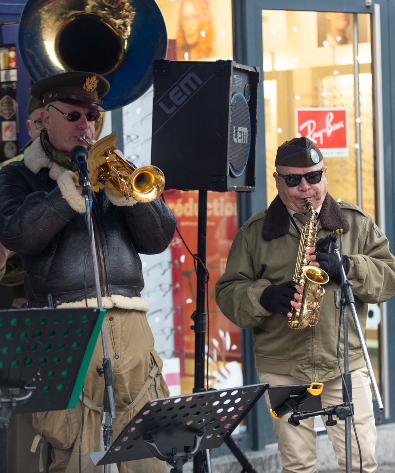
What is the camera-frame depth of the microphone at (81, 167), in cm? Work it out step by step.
Edge pixels: (78, 145), (81, 185)
Physical span across the view ≈ 16.2 cm
Span in the image = sqrt((81 - 78)^2 + (185 - 145)^2) = 40 px
Focal length ≈ 1180 px
Depth = focal length * physical span / span in the image = 1180 * 16.2 / 40 = 477.9 cm
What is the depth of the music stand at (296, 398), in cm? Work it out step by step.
Edge pixels: (267, 391), (323, 386)
Physical span across the view ≈ 23.6 cm
Span in the image = sqrt((323 - 267)^2 + (391 - 386)^2) = 56 px
Depth = focal length * physical span / span in the image = 1180 * 23.6 / 56 = 497.3 cm
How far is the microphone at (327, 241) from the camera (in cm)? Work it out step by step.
Edge pixels: (315, 249), (341, 235)
Physical span across the view ≈ 13.2 cm
Span in the image = sqrt((341 - 315)^2 + (249 - 235)^2) = 30 px
Depth = focal length * physical span / span in the image = 1180 * 13.2 / 30 = 519.2 cm
